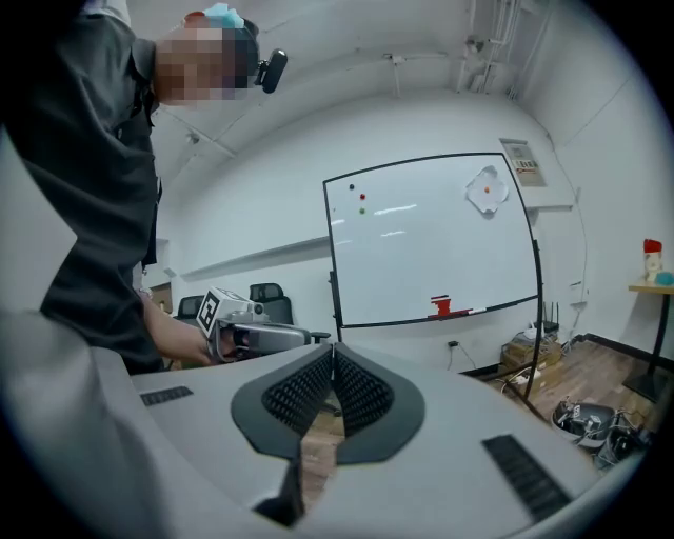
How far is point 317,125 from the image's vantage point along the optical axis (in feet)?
4.707

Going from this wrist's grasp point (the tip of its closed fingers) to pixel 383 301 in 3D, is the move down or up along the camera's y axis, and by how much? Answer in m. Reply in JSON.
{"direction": "down", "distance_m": 0.129}

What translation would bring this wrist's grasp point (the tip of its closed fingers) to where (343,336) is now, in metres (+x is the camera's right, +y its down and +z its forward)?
(0.059, 0.572, 1.267)

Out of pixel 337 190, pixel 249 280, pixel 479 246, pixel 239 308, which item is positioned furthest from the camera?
pixel 249 280

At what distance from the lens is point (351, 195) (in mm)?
880

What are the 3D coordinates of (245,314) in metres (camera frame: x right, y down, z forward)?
(-0.139, 0.071, 0.215)

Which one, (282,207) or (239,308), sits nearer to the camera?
(239,308)

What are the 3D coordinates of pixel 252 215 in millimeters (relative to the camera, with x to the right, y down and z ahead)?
(-966, -586, 1623)

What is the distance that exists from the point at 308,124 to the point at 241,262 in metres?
1.814

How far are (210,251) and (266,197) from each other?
1.143 metres

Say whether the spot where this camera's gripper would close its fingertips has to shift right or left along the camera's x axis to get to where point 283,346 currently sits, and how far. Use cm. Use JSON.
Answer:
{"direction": "left", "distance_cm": 5.6}

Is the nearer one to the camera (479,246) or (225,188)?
(479,246)

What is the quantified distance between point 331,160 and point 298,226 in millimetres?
728

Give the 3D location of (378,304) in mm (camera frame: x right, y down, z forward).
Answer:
(215, 200, 821)

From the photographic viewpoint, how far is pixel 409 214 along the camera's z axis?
787 mm

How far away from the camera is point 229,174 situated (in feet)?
5.876

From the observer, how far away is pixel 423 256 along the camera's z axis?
2.503 ft

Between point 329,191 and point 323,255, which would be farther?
point 323,255

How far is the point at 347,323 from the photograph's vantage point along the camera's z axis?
86.6 cm

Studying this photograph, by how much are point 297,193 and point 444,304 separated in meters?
1.526

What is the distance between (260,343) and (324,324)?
4.447 ft

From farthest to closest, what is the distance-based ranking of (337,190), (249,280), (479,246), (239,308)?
(249,280) → (337,190) → (479,246) → (239,308)

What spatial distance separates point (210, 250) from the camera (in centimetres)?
183.4

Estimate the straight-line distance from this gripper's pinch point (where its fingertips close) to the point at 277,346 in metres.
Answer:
0.099

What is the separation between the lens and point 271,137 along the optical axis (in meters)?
1.611

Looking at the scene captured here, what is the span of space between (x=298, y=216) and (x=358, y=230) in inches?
32.29

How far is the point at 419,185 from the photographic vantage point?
2.523ft
